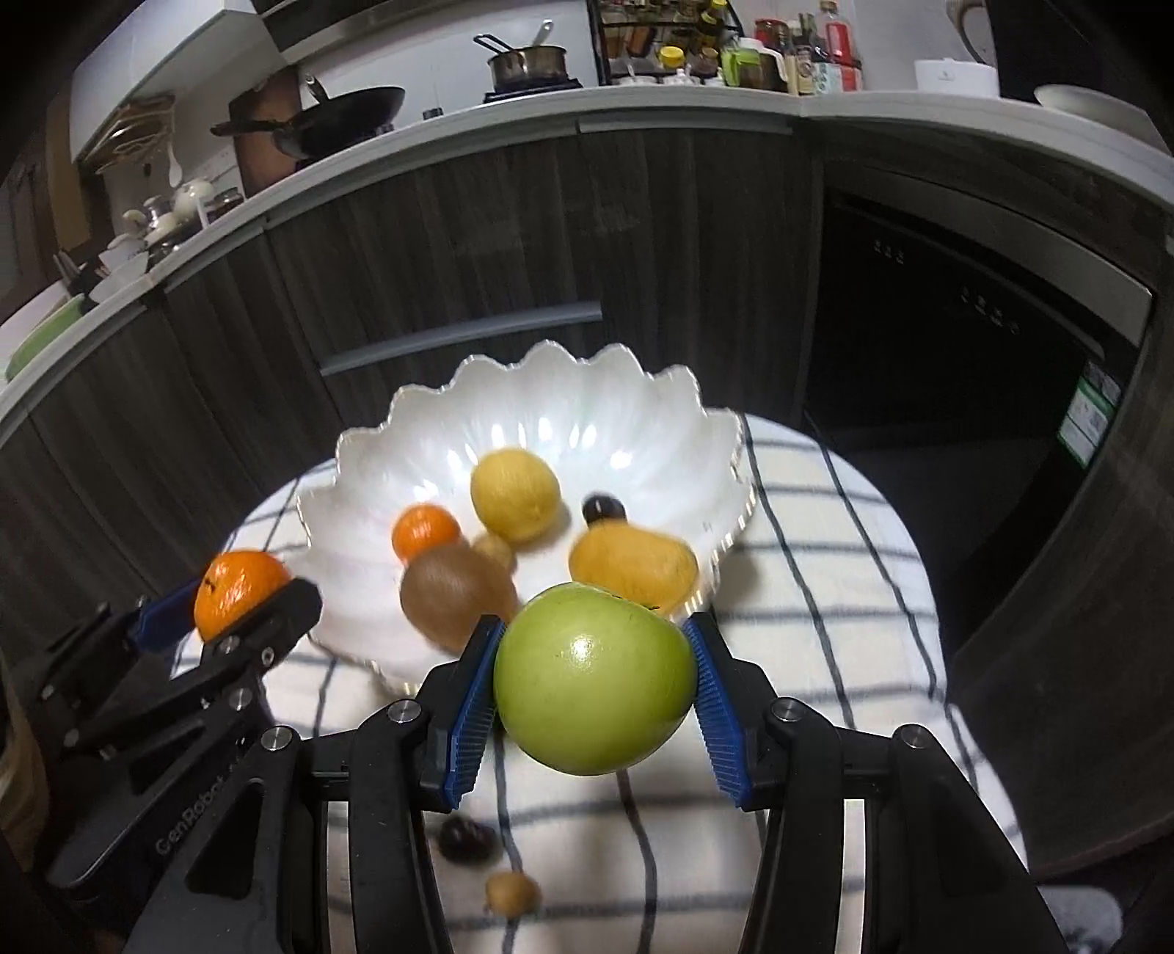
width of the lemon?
Approximately 0.053 meters

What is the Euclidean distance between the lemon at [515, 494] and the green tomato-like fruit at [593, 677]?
Approximately 0.186 meters

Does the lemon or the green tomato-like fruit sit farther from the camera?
The lemon

